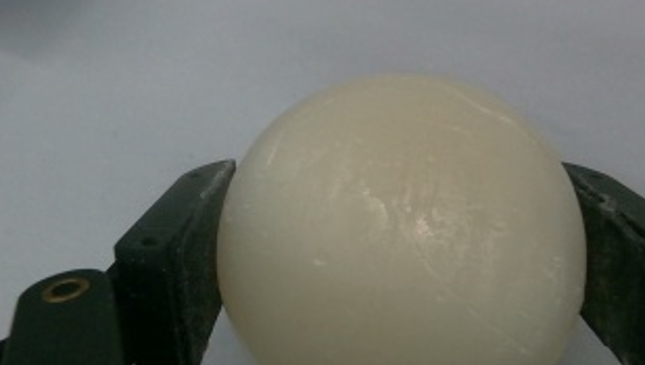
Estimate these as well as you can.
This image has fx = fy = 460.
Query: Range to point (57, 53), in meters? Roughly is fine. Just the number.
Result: 0.16
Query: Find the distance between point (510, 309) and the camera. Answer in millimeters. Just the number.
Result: 69
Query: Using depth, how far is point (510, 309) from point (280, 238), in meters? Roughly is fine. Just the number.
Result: 0.04
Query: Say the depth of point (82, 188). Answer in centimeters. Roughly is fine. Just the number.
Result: 14
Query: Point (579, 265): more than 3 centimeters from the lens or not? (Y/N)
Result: Y
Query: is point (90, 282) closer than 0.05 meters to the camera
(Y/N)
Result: N
